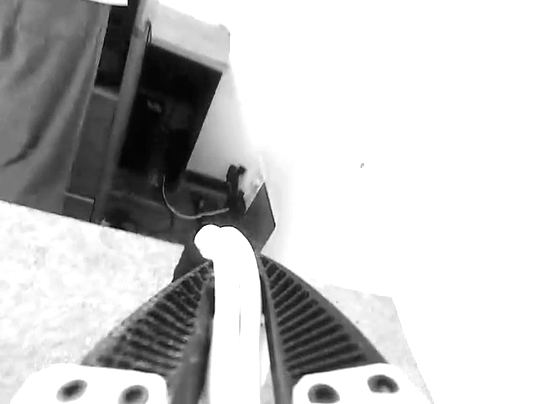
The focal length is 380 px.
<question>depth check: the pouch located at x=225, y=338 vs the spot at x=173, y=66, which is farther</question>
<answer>the spot at x=173, y=66</answer>
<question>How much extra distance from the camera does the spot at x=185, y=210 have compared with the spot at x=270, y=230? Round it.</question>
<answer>approximately 0.4 m</answer>
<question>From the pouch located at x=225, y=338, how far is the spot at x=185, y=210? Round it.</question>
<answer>approximately 1.8 m</answer>
